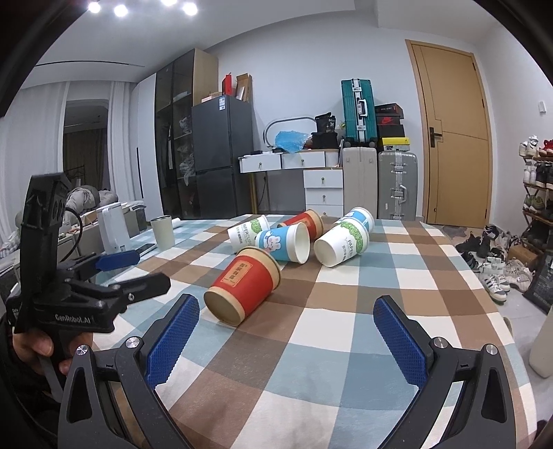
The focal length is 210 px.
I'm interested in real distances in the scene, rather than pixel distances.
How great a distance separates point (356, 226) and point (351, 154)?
1.491 metres

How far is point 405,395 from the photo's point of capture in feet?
0.399

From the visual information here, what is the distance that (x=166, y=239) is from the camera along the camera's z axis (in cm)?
70.4

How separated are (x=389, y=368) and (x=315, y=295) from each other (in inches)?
5.89

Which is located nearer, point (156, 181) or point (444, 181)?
point (444, 181)

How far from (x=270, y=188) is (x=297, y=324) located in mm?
2280

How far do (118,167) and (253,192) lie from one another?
2315 millimetres

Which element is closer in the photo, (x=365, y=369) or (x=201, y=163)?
(x=365, y=369)

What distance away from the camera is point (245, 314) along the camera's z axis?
22.5 centimetres

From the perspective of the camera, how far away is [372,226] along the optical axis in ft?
1.483

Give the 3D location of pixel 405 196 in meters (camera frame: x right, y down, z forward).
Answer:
(1.000, -0.358, 1.547)

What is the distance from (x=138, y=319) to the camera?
0.233 m

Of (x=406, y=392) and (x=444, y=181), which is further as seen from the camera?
(x=444, y=181)

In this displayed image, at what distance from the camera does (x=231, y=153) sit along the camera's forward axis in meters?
1.951

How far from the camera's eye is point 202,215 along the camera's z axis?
7.487 feet

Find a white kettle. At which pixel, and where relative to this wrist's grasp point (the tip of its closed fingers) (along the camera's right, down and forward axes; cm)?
(112, 233), offset (-74.3, -6.0, 55.7)

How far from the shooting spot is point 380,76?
160.6 cm

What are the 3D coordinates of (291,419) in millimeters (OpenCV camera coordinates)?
(4, 140, 120)
